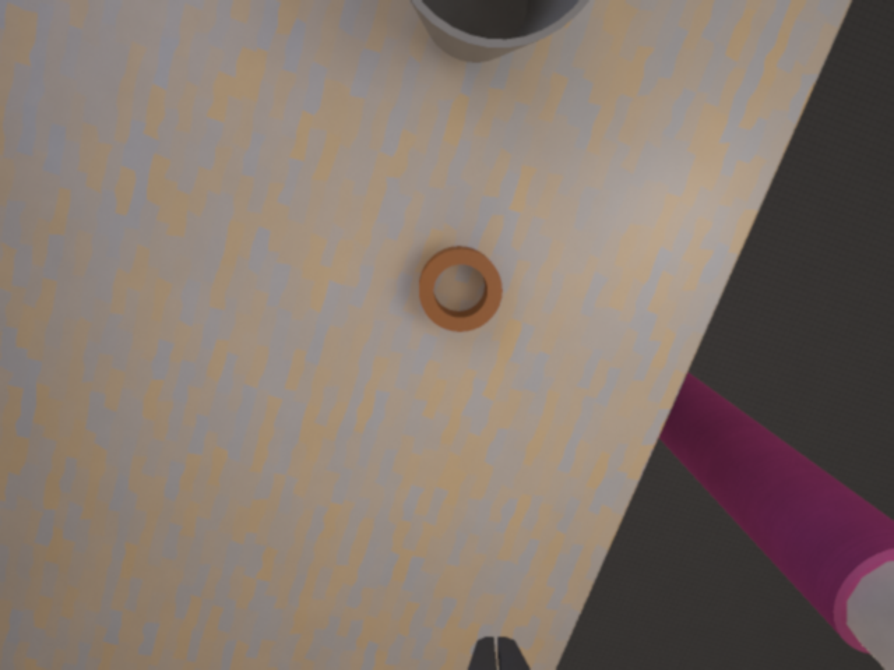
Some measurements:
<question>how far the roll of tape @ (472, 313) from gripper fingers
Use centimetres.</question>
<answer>roughly 24.2 cm</answer>
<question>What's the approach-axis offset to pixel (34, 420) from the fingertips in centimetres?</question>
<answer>roughly 24.4 cm</answer>
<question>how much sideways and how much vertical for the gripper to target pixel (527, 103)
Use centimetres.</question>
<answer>right 3.4 cm, up 15.0 cm</answer>
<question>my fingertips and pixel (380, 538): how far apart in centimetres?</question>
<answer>roughly 29.5 cm</answer>
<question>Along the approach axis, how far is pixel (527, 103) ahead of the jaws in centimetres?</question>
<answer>roughly 25.4 cm</answer>
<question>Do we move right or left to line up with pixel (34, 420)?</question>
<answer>left</answer>
